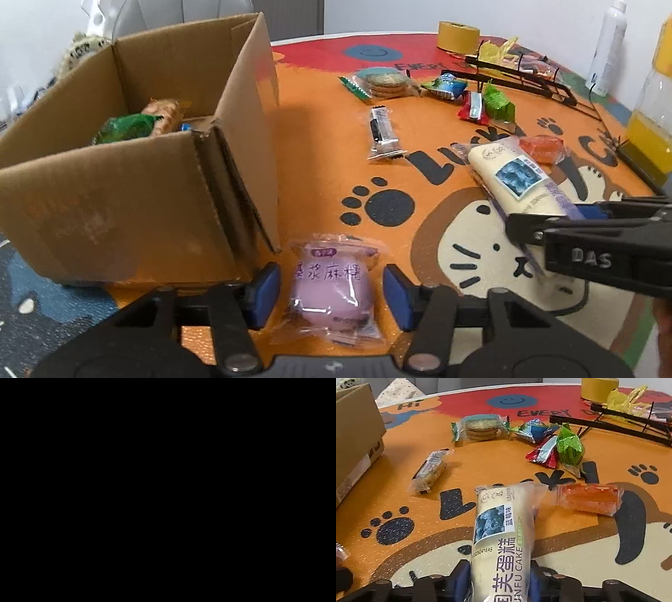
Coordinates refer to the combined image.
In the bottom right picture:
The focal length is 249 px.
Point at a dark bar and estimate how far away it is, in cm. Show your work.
Position in the image: (429, 470)
Endpoints: (422, 464), (440, 475)
Size in the image = sqrt((440 - 422)^2 + (475 - 464)^2) = 21 px
Real size ≈ 2.2 cm
Depth = focal length * real size / size in the image = 249 * 2.2 / 21 = 26.1 cm
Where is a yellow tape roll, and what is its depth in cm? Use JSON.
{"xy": [598, 386], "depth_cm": 41.9}
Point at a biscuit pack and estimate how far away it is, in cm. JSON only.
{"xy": [482, 427], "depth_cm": 31.2}
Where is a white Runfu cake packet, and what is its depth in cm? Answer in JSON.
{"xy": [500, 553], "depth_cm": 13.0}
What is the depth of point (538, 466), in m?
0.27
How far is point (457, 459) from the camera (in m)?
0.29
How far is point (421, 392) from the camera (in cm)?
93.5
